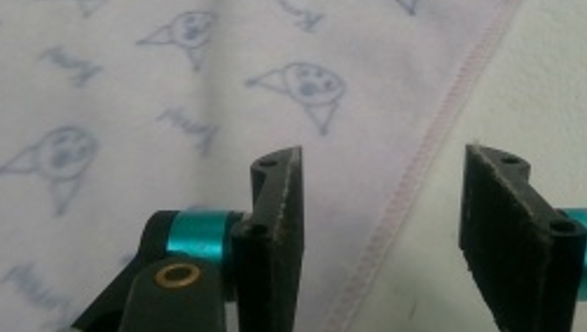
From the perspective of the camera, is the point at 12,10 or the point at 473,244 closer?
the point at 473,244

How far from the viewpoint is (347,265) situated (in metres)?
0.123

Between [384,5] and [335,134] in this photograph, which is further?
[384,5]

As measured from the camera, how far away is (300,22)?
17.4cm

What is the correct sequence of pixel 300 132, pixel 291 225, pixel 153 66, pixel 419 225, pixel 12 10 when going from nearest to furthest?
pixel 291 225 → pixel 419 225 → pixel 300 132 → pixel 153 66 → pixel 12 10

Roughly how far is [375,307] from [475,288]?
2.4 centimetres

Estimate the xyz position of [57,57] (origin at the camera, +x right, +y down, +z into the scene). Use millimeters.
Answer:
(-78, -36, 175)

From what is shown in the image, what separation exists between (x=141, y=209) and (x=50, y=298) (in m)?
0.030

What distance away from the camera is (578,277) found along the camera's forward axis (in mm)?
66

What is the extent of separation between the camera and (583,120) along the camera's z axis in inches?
5.50

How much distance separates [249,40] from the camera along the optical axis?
0.561 feet

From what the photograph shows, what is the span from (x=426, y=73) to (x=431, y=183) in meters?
0.040

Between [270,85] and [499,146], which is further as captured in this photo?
[270,85]

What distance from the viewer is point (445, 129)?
0.142m

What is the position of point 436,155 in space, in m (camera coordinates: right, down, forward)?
(0.040, -0.003, 0.138)

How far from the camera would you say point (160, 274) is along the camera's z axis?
0.070m

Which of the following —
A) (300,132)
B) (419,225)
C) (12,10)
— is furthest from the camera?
(12,10)

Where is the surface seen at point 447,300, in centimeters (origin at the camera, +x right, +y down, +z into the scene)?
(3.6, 3.1, 11.5)

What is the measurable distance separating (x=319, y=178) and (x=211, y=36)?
69mm

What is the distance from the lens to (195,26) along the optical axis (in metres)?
0.178

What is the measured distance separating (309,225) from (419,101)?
0.170 ft

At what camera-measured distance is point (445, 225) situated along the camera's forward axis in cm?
12.6

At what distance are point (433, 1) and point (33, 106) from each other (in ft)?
0.443
